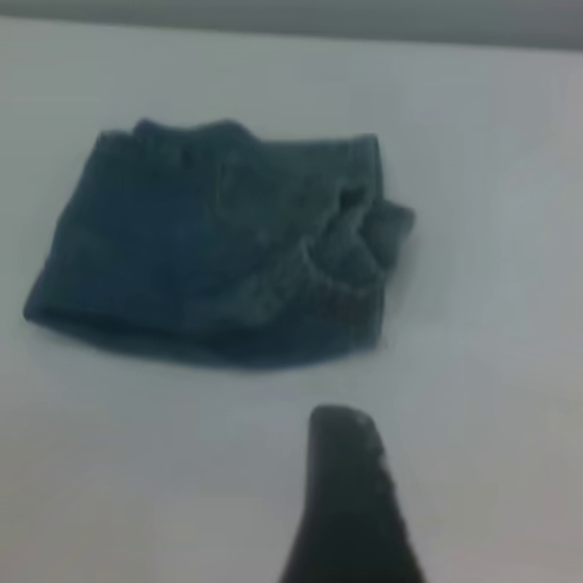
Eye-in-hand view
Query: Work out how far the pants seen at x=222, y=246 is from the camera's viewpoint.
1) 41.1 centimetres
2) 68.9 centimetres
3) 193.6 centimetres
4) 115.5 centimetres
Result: 2
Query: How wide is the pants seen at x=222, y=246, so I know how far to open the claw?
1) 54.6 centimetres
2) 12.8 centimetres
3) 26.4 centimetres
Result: 3
